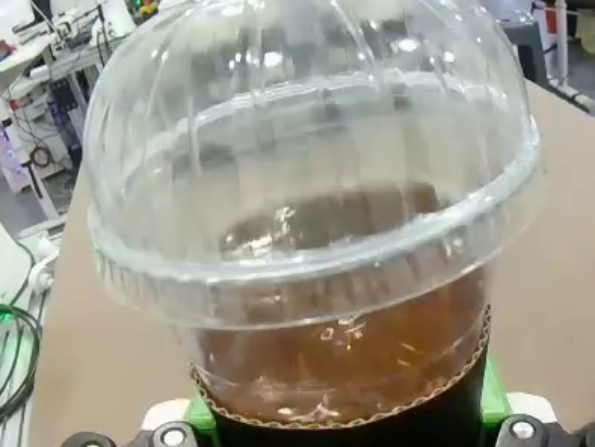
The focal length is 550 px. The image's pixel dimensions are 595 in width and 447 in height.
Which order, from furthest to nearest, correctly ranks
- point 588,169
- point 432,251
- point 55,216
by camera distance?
point 55,216, point 588,169, point 432,251

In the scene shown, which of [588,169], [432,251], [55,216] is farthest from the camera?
[55,216]

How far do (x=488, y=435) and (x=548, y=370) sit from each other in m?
0.229

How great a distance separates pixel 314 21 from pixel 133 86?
0.104ft

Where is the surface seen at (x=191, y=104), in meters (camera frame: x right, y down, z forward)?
(-0.017, -0.018, 0.083)

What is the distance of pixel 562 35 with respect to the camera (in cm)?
222.4

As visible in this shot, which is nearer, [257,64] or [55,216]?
[257,64]

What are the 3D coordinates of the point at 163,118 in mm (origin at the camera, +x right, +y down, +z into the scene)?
(-21, -16, 84)

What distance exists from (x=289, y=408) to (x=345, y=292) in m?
0.030

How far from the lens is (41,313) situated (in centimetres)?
73.5

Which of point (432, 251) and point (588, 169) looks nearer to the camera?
point (432, 251)

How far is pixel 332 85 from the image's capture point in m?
0.081

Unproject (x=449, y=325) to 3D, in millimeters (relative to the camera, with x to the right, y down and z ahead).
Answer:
(25, 17, 88)

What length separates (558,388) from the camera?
288 millimetres

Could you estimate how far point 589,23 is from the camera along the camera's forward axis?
2506mm

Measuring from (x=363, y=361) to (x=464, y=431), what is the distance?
0.034m

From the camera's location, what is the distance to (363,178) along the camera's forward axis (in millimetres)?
79

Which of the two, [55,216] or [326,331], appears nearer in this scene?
[326,331]

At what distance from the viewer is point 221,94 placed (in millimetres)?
82

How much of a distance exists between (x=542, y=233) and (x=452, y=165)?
14.28 inches

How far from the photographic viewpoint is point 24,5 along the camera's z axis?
2213 millimetres

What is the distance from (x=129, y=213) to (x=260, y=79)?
30 millimetres

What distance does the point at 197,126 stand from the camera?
0.083 meters
